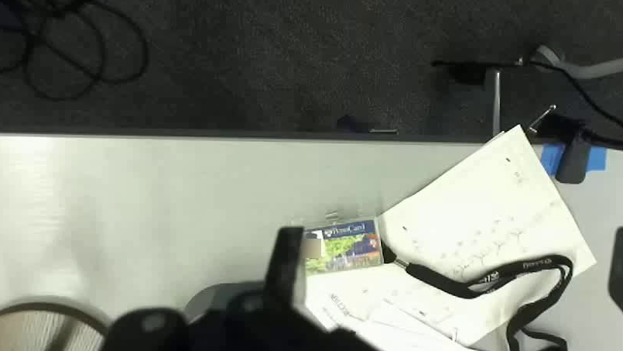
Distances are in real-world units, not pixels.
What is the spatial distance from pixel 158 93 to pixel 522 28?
84.1cm

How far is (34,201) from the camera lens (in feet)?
1.881

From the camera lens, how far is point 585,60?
1314 mm

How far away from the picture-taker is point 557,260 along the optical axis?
62.3 centimetres

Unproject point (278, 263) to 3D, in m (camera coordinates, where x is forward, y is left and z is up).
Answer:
(0.134, 0.008, -0.021)

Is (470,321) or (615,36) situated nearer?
(470,321)

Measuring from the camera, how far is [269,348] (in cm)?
10.1

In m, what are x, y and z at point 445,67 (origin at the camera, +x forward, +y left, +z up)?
(1.300, -0.311, 0.250)

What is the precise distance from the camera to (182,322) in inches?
4.36

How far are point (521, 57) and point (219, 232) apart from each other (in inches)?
38.09

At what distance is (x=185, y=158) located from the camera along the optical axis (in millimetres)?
568

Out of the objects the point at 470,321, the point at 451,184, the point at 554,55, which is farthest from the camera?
the point at 554,55

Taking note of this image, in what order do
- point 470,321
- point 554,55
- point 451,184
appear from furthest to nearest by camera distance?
point 554,55 > point 470,321 > point 451,184

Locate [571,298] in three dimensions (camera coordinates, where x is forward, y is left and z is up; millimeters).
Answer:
(658, -309, -146)

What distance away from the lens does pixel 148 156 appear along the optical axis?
0.565 meters

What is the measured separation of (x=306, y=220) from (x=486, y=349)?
280 millimetres

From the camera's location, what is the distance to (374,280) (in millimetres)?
632

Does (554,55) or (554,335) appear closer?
(554,335)

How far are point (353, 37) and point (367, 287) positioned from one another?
2.517ft

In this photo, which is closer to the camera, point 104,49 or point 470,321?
point 470,321

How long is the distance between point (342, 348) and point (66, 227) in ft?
1.810

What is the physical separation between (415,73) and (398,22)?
0.121 meters

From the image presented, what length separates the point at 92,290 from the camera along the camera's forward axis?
0.613 metres
